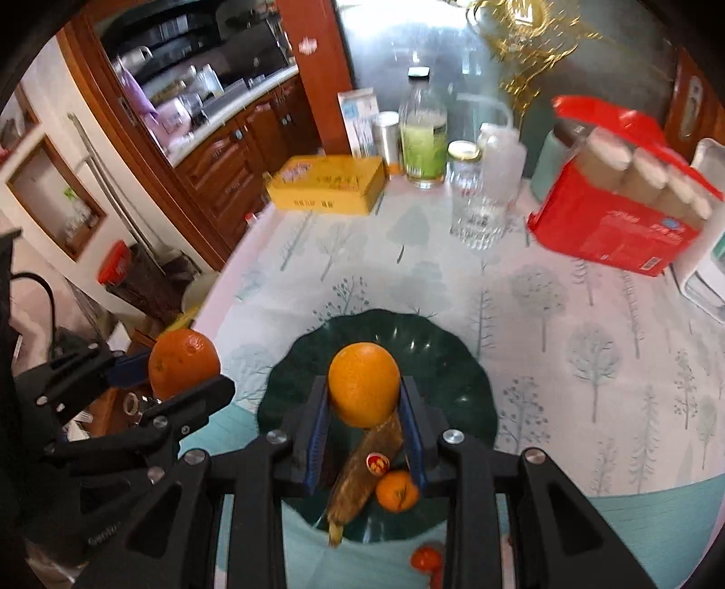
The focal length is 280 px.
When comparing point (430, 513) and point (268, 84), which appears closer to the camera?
point (430, 513)

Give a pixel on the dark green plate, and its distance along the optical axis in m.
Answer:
[457, 363], 0.265 m

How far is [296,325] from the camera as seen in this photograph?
0.34 metres

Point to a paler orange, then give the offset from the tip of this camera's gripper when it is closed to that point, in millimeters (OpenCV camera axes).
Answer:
(363, 384), offset (-1, -8, -23)

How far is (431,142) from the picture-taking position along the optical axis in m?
0.34

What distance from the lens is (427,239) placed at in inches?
14.54

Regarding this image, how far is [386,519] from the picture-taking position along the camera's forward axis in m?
0.21

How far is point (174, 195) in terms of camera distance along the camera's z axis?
2.649 ft

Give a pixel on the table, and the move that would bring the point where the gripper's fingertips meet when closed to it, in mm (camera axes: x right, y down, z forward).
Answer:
(566,317), offset (254, -30, 152)

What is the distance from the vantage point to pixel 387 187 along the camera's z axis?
0.44m

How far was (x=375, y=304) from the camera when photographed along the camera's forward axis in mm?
335

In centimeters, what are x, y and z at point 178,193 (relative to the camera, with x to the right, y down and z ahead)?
(-71.6, -46.0, 82.5)

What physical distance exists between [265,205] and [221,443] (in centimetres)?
144.3

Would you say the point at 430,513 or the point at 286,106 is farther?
the point at 286,106

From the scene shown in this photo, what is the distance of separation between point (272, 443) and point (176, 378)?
0.257 ft

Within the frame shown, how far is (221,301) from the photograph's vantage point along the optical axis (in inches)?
15.05

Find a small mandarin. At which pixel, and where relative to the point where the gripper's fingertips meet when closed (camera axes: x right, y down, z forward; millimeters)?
(396,490), offset (27, 118, 73)

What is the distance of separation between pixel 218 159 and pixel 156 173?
40.4 centimetres

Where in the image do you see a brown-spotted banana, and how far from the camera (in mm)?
(362, 470), 213 mm

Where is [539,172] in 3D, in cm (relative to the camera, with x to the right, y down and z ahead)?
(29.0, -23.0, 34.6)

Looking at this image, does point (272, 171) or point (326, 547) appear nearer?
point (326, 547)

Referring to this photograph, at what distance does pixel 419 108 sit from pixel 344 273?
27.0cm
